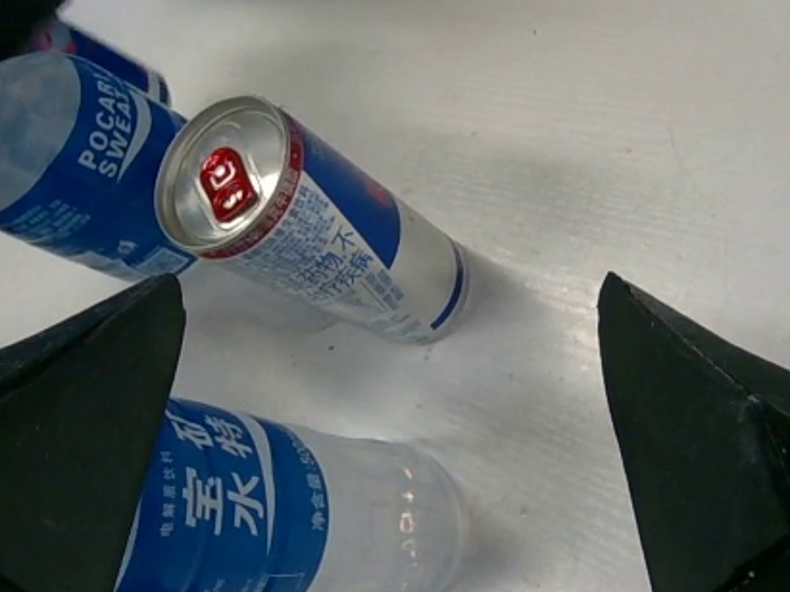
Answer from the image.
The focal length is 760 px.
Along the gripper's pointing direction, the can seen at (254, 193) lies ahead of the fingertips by 6.2 cm.
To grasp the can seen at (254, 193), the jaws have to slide left.
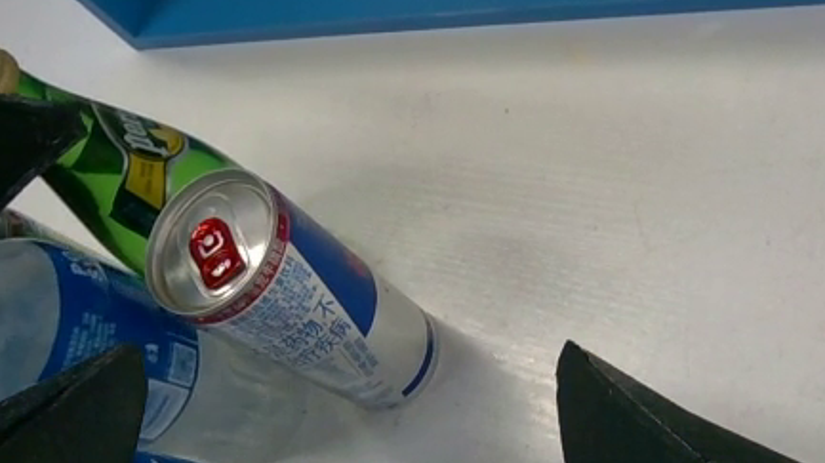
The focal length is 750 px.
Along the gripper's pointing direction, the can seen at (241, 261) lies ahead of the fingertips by 6.8 cm.
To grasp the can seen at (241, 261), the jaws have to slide left.
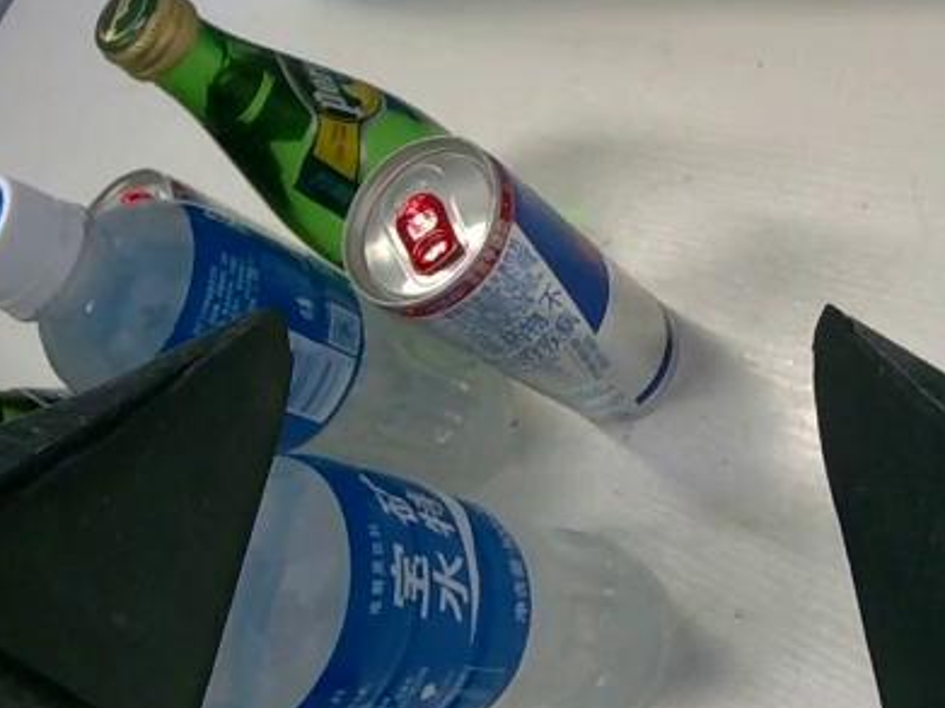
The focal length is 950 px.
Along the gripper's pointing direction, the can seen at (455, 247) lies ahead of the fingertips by 7.3 cm.
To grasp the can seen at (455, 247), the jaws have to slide left.
